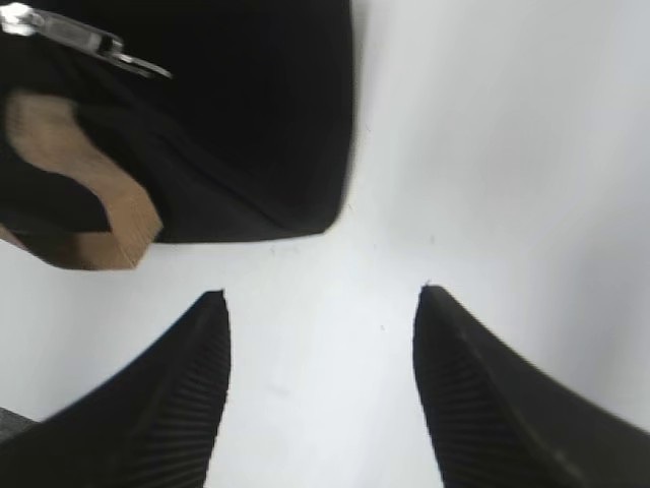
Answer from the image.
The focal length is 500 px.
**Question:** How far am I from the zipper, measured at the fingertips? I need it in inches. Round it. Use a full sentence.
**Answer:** The zipper is located 5 inches from the end effector's fingertips.

